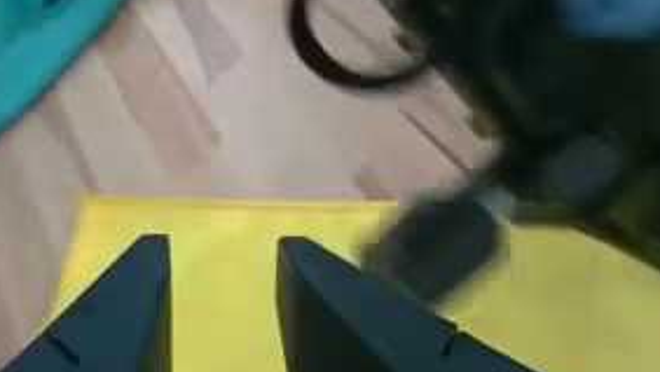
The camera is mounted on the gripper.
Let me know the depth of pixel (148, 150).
That's 484 millimeters.
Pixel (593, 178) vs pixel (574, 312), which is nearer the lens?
Pixel (593, 178).
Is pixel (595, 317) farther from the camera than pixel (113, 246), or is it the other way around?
pixel (113, 246)
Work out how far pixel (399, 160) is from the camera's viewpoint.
It's about 408 millimeters away.
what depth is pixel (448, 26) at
That's 248 millimeters.
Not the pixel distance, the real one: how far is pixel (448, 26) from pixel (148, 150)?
About 282 millimeters apart.
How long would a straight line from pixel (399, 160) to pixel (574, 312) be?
Best guess: 112 millimeters.
